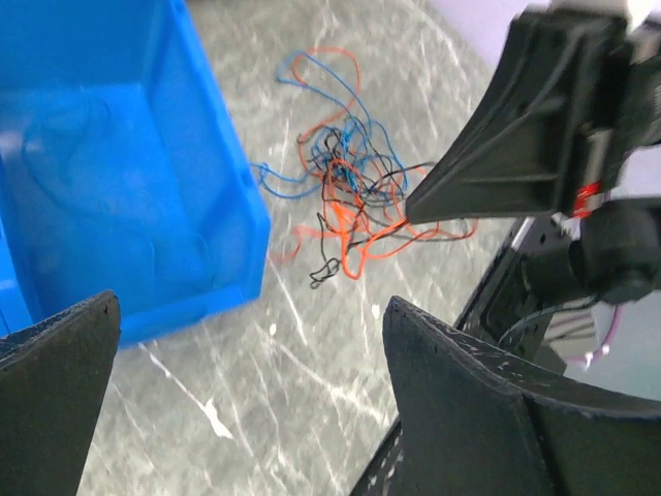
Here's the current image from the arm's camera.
For the blue bin at pixel x=114, y=191, what's the left/right correction for the gripper? A rough figure will do.
=> That's 12 centimetres left.
